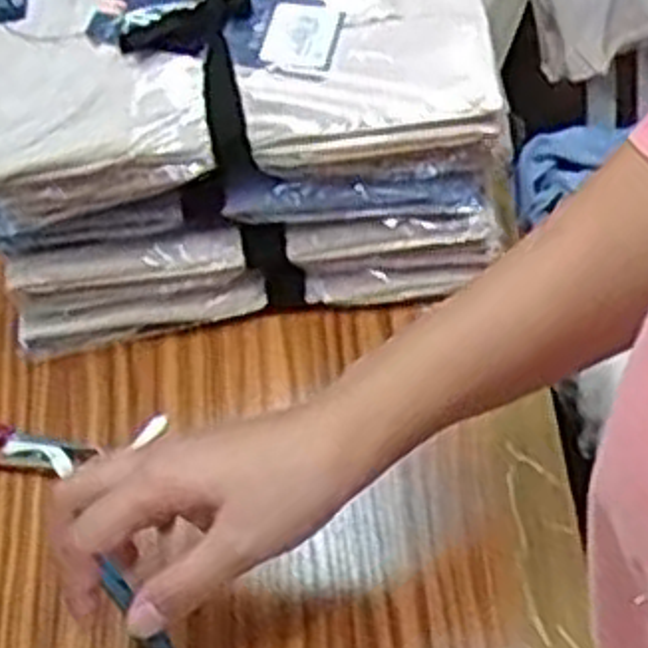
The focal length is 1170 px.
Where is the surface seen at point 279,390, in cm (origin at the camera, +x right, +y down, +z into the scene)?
(-2.3, 3.6, 62.3)

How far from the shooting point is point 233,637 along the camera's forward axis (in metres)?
0.533

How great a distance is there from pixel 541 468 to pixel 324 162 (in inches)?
7.26

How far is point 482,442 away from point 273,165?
0.556ft

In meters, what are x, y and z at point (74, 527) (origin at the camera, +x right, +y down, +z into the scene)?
(-0.095, 0.078, 0.457)

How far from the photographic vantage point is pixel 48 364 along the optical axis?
0.648 m

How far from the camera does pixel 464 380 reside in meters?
0.461

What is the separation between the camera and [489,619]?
51.7cm

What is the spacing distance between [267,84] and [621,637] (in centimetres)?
32.2

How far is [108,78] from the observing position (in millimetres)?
576

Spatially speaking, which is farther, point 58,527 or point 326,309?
point 326,309

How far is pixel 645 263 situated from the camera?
0.464m

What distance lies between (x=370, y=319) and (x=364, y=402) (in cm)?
18.3

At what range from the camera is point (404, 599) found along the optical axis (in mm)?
537

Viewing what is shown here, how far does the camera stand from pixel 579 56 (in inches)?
39.97

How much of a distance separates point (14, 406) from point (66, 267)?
79 mm

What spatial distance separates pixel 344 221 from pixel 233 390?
4.23 inches

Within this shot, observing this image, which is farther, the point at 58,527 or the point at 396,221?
the point at 396,221

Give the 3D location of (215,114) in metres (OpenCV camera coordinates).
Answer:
(-0.050, -0.098, 0.568)

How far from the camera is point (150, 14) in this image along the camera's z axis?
0.587m
